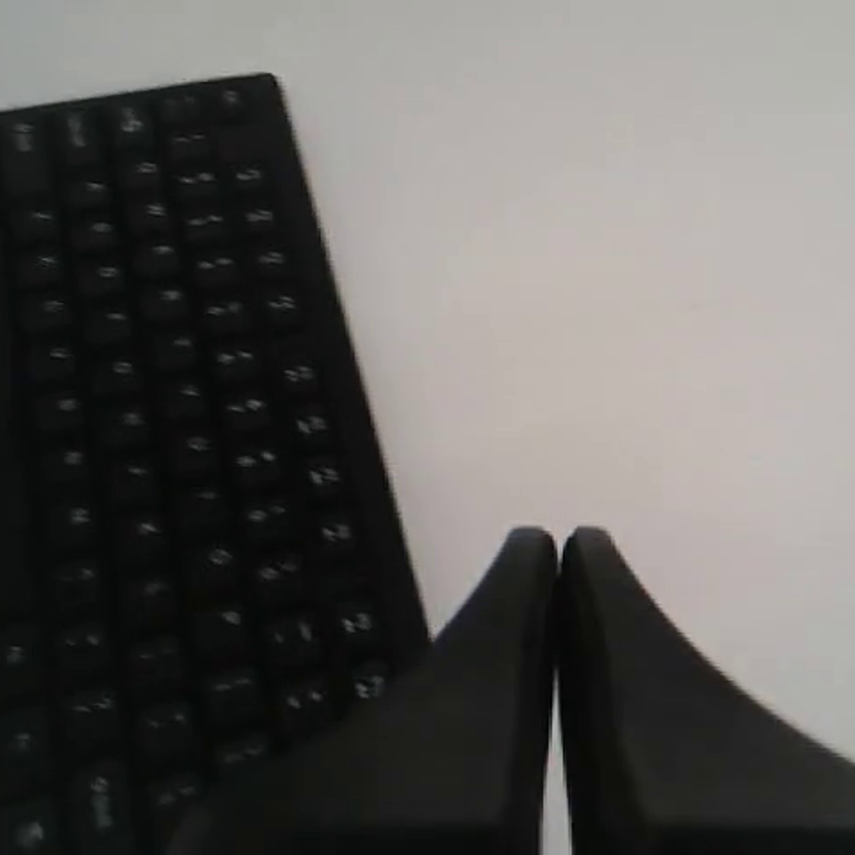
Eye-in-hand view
**Question:** Estimate how much forward motion is left before the fingertips draw even with the keyboard at <155, 447>.
**Answer:** 16.3 centimetres in the pointing direction.

**Question:** How far across, left or right, is the keyboard at <155, 447> from the jaws?
**Answer:** Approximately 12.7 centimetres to the left.

